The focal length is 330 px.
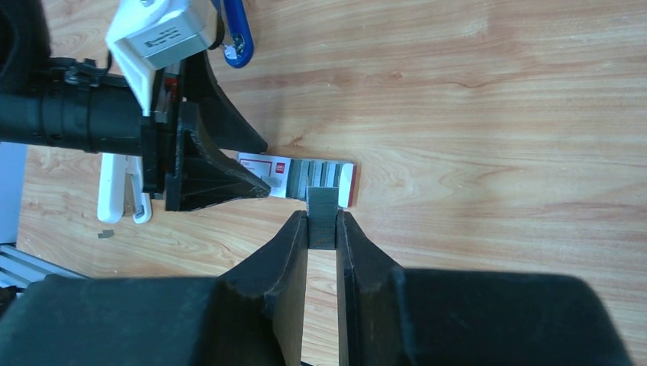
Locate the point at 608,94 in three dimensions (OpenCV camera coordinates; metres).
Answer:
(0.183, -0.055, 0.206)

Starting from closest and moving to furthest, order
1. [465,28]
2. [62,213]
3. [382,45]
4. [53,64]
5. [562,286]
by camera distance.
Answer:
1. [562,286]
2. [53,64]
3. [465,28]
4. [382,45]
5. [62,213]

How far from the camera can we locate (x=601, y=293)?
0.202m

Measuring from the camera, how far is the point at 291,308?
81 mm

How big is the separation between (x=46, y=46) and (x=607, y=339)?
0.262 metres

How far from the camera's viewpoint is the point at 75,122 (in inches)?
8.07

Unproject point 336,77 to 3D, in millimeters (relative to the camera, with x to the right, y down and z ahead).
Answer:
(15, -96, 301)

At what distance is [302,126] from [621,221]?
24.6 cm

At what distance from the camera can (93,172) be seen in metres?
0.490

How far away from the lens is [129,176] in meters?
0.410

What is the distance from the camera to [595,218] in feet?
0.675

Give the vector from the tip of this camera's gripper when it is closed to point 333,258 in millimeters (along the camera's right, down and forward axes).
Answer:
(18, 51, 143)

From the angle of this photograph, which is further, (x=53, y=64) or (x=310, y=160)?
(x=310, y=160)

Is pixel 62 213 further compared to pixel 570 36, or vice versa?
pixel 62 213

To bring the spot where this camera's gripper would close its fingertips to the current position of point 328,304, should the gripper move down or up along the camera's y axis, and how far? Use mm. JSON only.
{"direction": "down", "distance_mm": 92}

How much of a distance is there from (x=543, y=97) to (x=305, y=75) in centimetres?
19.8

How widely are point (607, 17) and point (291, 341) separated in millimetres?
272

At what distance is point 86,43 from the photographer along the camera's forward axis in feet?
1.713

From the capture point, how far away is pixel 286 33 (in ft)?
1.088

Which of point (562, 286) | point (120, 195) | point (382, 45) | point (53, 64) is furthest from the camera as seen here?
point (120, 195)

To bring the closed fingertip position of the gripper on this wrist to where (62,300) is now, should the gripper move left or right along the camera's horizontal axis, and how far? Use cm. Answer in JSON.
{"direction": "left", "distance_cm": 2.0}

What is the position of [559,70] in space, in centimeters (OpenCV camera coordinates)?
(16.2, -7.5, 21.9)

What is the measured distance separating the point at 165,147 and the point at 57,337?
20.9 cm

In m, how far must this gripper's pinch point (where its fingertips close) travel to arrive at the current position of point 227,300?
0.109

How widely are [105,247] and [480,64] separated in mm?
512

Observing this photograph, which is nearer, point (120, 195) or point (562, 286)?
point (562, 286)

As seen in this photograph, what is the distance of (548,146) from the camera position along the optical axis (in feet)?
0.721
